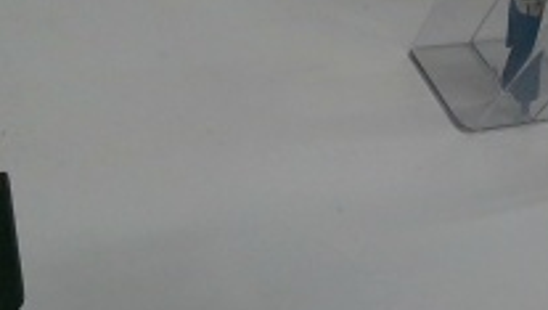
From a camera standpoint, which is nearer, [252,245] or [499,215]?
[252,245]

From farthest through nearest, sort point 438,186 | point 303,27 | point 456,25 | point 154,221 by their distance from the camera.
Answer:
point 303,27 > point 456,25 > point 438,186 > point 154,221

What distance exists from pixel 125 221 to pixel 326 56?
0.446ft

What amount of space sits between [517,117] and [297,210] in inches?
5.04

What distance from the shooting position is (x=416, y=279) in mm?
217

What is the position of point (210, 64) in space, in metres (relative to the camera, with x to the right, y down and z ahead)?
(-0.029, -0.041, 0.264)

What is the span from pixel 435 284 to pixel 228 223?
82mm

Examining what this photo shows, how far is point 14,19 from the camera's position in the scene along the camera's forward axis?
0.831 ft

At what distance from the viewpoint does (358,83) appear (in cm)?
28.1

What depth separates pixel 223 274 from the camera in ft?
0.66

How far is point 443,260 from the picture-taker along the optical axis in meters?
0.23

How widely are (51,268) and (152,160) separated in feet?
0.19

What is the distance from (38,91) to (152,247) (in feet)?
0.28

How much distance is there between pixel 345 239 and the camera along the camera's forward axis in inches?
8.71

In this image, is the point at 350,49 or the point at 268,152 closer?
the point at 268,152

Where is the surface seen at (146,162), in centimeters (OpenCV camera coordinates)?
(-4.9, 0.3, 22.2)

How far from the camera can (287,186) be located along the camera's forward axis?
0.23 metres

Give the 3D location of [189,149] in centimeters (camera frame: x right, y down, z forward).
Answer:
(-3.4, -0.2, 23.1)

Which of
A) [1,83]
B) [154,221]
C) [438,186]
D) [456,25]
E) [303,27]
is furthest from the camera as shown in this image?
[303,27]

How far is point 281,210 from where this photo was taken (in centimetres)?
22.3

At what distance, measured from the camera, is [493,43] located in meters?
0.26

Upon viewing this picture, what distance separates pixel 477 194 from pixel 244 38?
0.13m
